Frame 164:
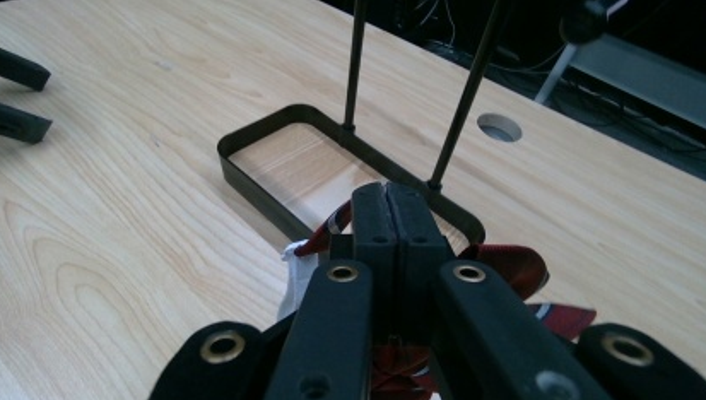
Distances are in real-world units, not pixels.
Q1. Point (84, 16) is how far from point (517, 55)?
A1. Looks like 73.7 in.

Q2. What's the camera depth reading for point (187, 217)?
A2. I'd say 10.7 in.

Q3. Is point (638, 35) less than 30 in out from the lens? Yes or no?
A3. no

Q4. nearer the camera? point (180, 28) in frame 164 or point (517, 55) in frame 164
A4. Point (180, 28) in frame 164 is closer to the camera.

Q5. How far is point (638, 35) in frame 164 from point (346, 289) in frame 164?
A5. Somewhere around 72.6 in.

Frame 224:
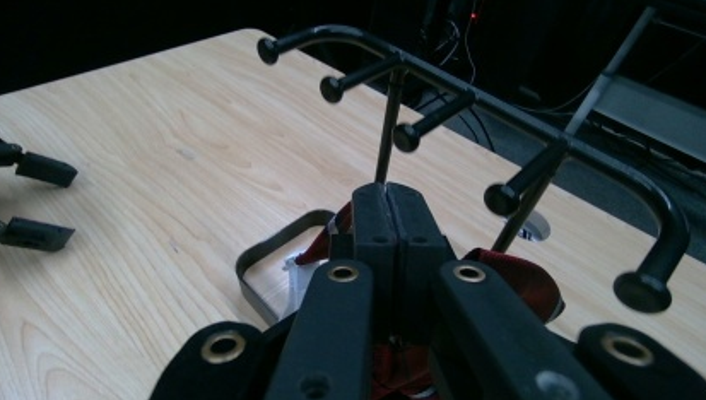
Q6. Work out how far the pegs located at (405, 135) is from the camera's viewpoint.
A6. 5.6 in, roughly.

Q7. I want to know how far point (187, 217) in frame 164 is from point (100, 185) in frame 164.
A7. They're about 3.0 in apart.

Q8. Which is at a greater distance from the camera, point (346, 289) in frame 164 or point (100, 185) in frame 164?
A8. My answer is point (100, 185) in frame 164.

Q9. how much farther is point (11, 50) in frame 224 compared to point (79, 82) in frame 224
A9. Around 11.8 in deeper.

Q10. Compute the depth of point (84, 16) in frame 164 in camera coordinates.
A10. It's roughly 17.6 in from the lens.

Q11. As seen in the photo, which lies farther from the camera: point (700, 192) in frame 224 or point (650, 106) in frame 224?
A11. It's point (700, 192) in frame 224.

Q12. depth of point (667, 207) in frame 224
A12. Depth: 5.0 in.

